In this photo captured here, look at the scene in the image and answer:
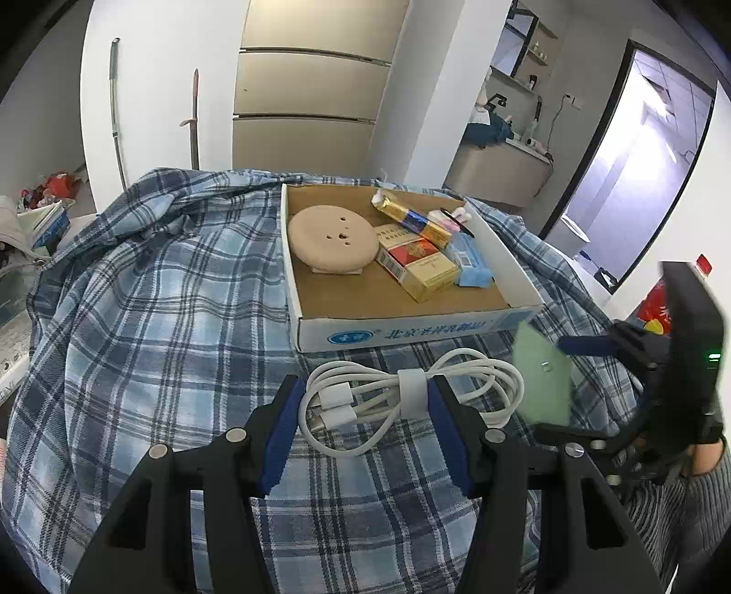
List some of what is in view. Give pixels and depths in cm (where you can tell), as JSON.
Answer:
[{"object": "plaid cloth", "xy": [160, 320], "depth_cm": 18.2}, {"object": "coiled white cable", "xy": [401, 393]}, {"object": "cardboard tray", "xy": [410, 331], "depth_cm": 20.9}]

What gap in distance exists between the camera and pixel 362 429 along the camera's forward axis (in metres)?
0.170

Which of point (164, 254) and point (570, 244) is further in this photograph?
point (570, 244)

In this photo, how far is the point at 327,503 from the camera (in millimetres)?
128

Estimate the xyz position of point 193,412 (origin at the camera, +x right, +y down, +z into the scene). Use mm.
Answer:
(-110, 67, 147)

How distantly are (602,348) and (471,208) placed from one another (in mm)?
244

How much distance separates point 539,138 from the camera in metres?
1.509

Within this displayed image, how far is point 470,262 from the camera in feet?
0.919

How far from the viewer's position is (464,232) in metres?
0.324

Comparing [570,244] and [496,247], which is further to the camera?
[570,244]

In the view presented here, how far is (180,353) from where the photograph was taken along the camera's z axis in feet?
0.560

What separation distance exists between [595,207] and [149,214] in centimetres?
391.5

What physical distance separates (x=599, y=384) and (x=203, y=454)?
354 millimetres

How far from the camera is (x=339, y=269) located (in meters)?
0.228

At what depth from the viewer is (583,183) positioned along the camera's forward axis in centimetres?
216.6

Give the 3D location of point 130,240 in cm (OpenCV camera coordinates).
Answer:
(-21.8, -6.3, 18.8)

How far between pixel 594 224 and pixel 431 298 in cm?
384.1

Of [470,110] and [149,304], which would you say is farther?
[470,110]
